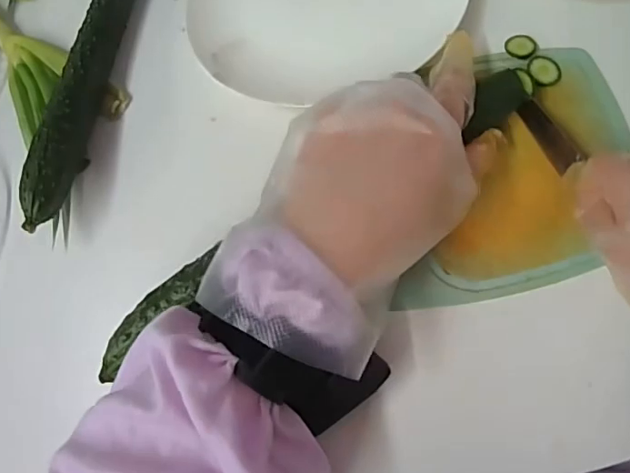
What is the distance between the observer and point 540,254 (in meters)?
0.296

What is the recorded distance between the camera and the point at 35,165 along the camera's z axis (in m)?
0.341

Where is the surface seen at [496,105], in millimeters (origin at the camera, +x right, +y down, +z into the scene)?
(101, -73, 297)

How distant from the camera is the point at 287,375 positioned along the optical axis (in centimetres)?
24.7

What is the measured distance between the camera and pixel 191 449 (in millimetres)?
242

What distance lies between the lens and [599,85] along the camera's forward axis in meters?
0.315

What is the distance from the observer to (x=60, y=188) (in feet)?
1.138

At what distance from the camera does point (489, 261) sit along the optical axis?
0.995 ft

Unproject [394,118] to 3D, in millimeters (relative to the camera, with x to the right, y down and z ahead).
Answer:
(38, -57, 266)

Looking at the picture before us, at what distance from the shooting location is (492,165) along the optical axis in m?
0.299

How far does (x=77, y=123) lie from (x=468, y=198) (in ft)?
0.863

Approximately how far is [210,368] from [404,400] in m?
0.117

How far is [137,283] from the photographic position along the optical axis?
367 mm

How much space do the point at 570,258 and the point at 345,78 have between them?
178 millimetres

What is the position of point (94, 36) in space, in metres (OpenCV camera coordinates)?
(-0.169, -0.150, 0.383)
